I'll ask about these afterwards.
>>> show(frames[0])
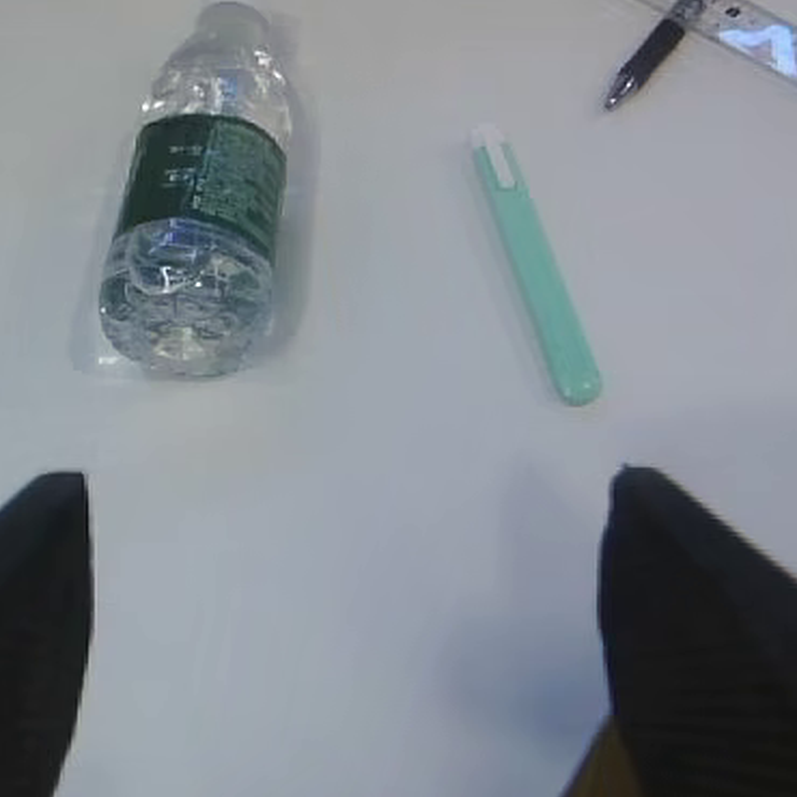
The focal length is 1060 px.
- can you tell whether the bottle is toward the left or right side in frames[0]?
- left
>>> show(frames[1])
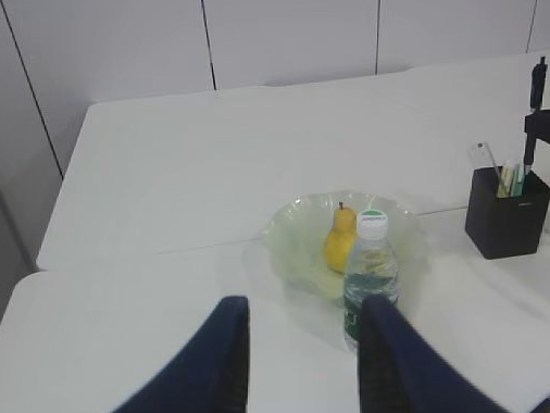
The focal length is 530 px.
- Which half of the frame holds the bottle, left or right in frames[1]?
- right
